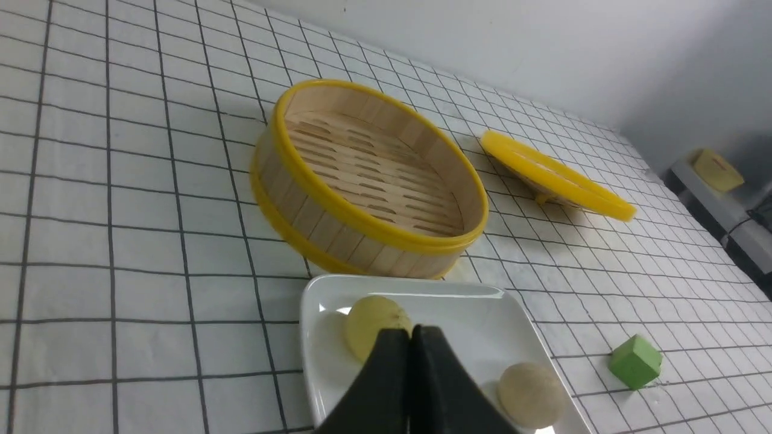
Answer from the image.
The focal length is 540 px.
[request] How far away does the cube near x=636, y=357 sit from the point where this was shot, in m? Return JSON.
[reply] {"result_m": 0.548}
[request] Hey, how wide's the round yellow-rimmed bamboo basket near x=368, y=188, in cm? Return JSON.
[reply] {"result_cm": 20.0}
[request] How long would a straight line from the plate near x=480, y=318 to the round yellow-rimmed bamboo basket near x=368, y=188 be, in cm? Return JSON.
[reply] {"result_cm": 16.1}
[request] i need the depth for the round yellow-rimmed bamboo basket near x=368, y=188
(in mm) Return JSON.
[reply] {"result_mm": 522}
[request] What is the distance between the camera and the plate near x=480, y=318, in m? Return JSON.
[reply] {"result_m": 0.502}
